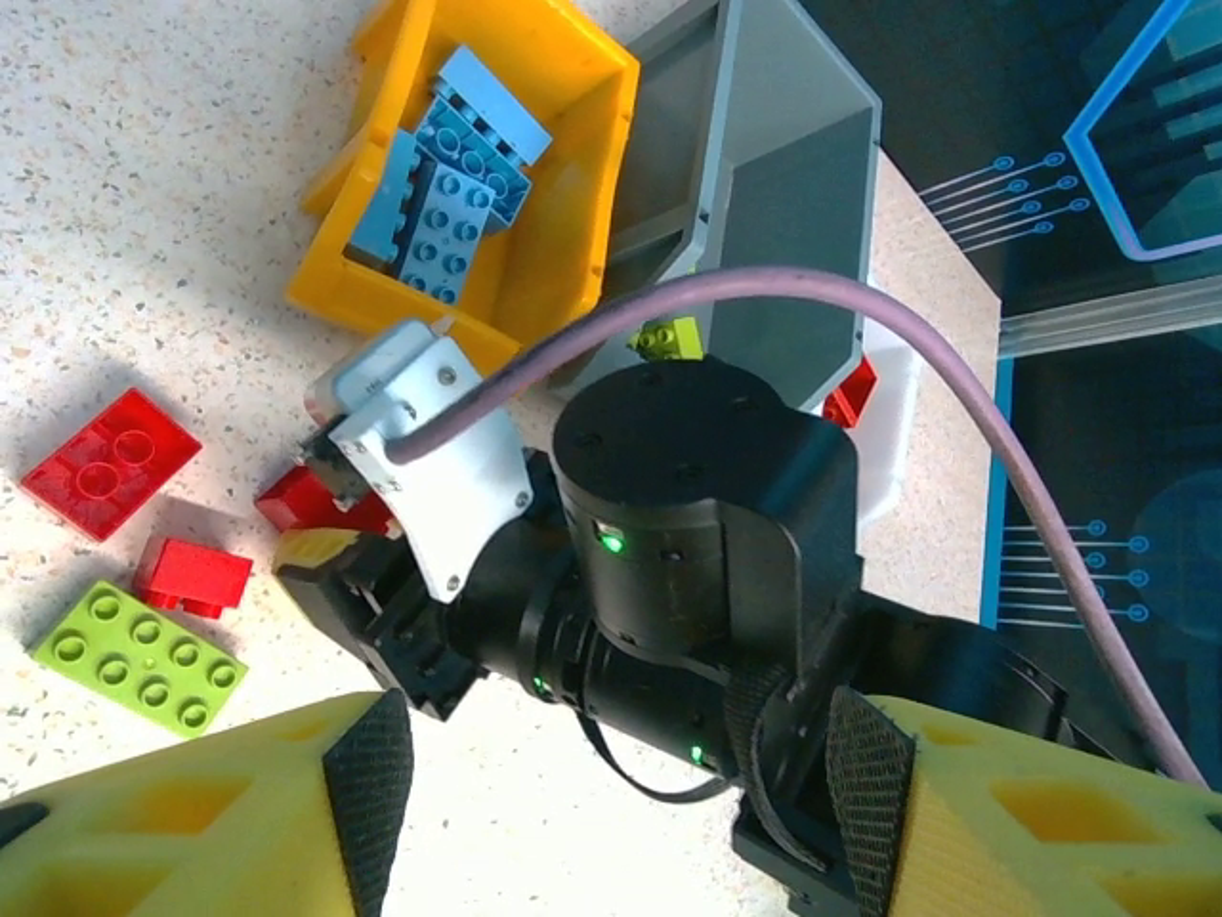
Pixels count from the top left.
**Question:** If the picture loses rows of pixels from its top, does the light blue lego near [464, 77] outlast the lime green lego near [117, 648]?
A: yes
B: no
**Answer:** B

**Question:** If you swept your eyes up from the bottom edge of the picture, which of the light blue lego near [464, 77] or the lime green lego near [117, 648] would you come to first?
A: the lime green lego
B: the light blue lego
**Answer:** A

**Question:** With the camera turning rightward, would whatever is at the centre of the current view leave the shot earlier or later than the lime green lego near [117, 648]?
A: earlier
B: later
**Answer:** B

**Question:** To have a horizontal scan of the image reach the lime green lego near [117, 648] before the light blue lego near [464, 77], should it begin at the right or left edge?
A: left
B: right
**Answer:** A

